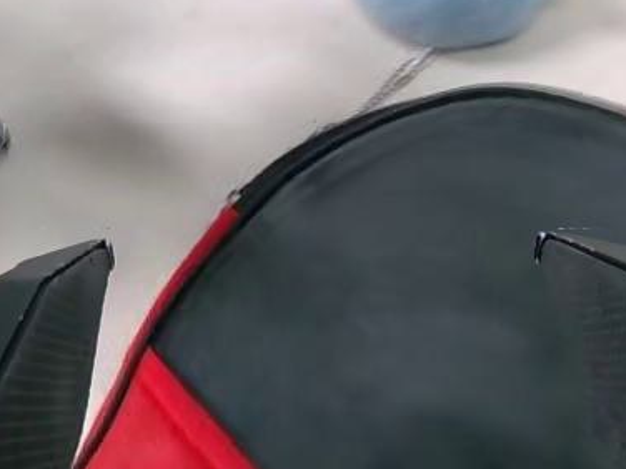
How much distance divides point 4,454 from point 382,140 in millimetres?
188

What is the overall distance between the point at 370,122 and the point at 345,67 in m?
0.07

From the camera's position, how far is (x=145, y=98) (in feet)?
0.99

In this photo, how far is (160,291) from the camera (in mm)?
226

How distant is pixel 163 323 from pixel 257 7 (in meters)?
0.19

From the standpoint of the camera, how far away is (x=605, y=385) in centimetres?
9.4

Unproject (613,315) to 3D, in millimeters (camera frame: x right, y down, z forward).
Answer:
(39, 11, 90)

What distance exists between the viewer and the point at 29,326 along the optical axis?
70 millimetres

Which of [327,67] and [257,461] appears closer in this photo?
[257,461]

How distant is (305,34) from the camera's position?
0.32 m

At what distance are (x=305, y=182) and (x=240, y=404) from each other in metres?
0.08

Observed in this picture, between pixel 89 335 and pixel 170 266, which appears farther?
pixel 170 266

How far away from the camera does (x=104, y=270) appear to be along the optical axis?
0.332ft

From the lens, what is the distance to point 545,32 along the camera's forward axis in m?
0.29

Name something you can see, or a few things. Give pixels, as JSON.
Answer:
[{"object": "thin chain", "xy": [392, 82]}]

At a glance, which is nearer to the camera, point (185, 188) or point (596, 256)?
point (596, 256)

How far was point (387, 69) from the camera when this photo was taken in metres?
0.29

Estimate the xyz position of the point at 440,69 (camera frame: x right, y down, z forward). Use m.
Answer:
(0.055, -0.073, 0.291)
